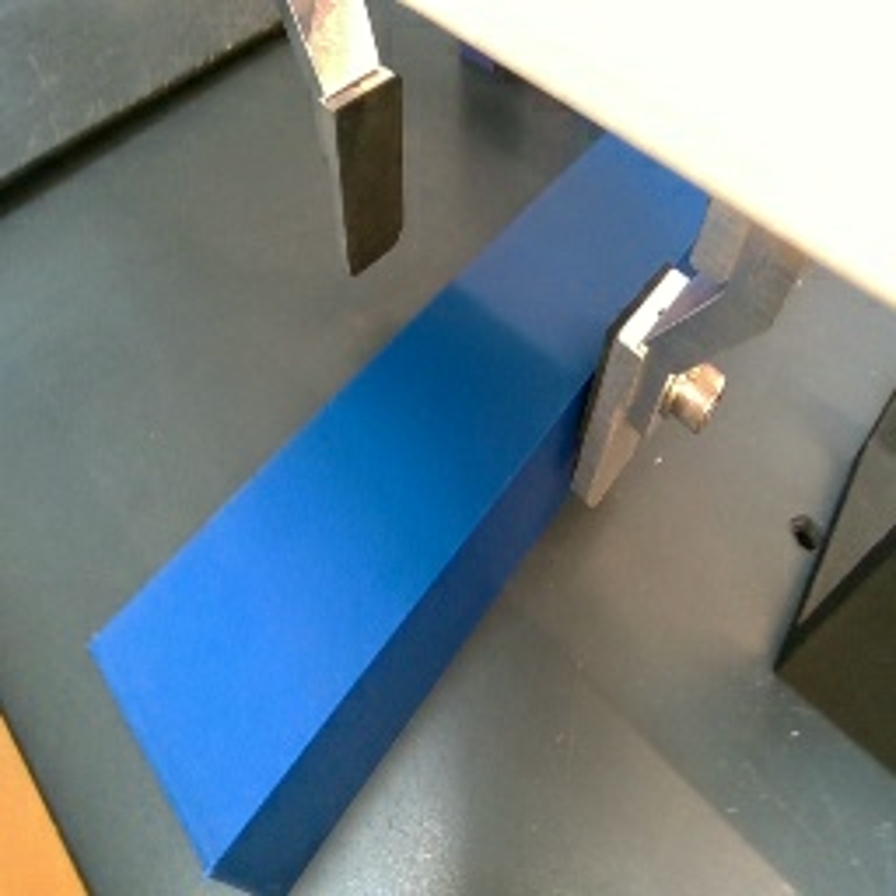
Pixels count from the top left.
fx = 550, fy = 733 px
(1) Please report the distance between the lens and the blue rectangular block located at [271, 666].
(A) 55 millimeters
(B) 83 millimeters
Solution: (B)
